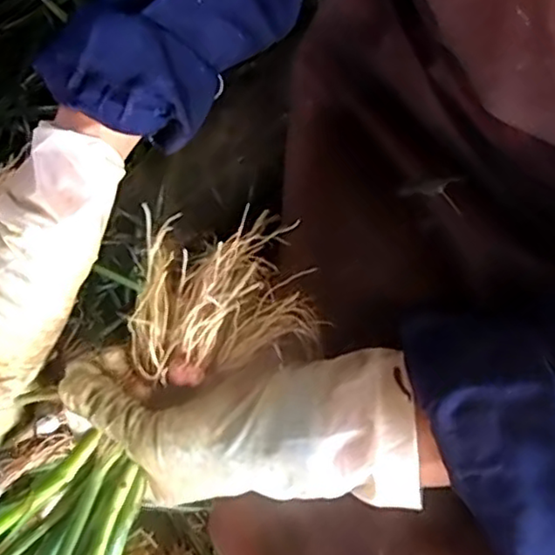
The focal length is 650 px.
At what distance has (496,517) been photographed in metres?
0.29

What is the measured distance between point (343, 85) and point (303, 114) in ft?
0.13

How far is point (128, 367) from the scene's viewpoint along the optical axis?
1.190 ft

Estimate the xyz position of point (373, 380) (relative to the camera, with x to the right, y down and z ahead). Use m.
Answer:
(0.045, 0.047, 0.327)

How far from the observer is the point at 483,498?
0.951 feet

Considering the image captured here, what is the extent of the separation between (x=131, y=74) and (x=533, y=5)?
20.1 centimetres

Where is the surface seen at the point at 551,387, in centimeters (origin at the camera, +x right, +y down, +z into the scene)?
(11.6, 4.4, 29.2)

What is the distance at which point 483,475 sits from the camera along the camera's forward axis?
11.39 inches

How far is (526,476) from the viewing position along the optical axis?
28.4 centimetres

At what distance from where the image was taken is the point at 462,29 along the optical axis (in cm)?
27.9

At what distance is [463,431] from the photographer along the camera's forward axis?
0.29 m

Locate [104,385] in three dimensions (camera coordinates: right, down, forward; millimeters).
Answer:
(-91, 54, 346)

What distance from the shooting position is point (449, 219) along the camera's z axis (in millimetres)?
397

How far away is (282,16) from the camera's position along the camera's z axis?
0.36 m

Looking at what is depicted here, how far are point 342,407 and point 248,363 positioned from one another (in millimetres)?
63

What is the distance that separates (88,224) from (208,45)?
0.412 ft

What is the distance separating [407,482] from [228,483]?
0.09 m
